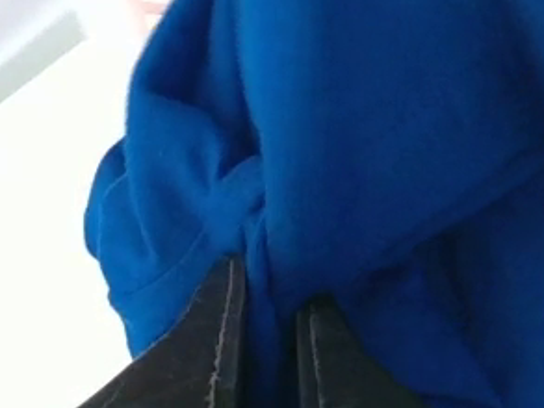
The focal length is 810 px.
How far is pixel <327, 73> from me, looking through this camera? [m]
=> About 0.126 m
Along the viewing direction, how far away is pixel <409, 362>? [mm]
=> About 127 mm
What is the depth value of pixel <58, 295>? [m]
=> About 0.406 m
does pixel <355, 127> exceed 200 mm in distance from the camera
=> No
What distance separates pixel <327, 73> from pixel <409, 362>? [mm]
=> About 48 mm
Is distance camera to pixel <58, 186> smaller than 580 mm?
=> Yes
